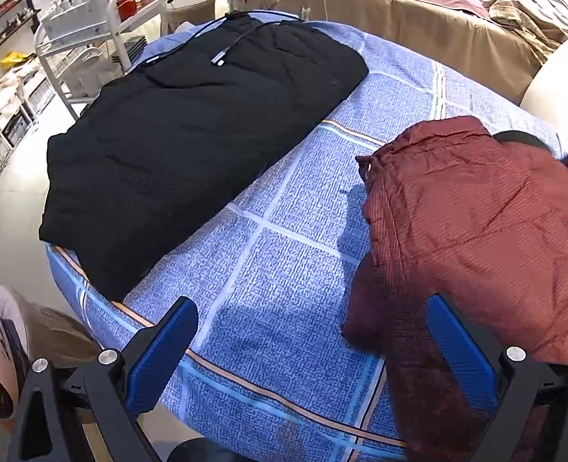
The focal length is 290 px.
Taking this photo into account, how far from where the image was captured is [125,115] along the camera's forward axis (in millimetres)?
318

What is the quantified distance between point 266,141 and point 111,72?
2.886 feet

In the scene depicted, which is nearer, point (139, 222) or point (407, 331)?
point (407, 331)

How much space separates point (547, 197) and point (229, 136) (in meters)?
0.30

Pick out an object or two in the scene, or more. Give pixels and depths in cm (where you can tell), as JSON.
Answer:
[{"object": "blue checked bed cover", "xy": [277, 273], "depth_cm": 27.0}, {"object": "folded black coat", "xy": [193, 143], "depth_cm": 28.6}, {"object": "maroon padded jacket", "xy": [500, 236], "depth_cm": 14.0}, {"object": "white trolley", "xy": [96, 41]}]

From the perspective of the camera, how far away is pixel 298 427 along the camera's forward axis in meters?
0.20

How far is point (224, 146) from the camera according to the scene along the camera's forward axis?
28.8cm

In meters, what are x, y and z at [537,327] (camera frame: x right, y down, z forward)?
(0.150, 0.063, 0.113)

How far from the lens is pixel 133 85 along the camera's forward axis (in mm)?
359

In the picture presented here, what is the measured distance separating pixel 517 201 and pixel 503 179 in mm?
18

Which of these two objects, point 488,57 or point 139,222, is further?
point 488,57

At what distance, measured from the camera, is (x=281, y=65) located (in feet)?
1.13

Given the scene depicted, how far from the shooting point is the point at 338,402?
208 mm

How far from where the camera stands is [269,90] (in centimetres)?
32.2

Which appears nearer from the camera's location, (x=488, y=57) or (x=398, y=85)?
(x=398, y=85)

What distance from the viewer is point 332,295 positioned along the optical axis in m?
0.26

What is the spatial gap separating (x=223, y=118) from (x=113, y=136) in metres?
0.15

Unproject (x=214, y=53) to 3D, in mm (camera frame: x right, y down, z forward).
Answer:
(-113, -267, 366)
